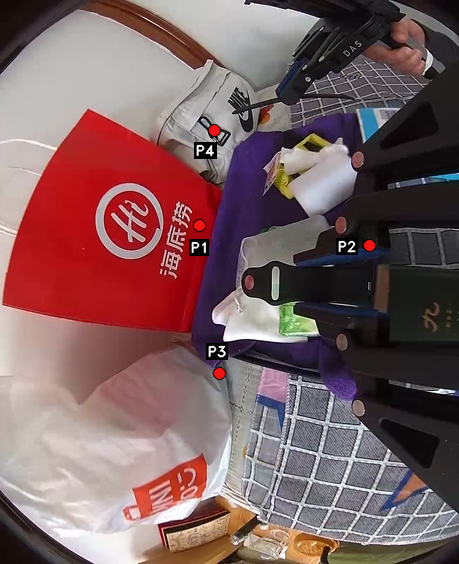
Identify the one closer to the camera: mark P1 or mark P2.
mark P2

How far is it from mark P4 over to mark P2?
35.1 centimeters

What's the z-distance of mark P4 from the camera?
29.7 centimeters

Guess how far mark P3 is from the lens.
25.8 centimeters

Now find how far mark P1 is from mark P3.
19.9 centimeters

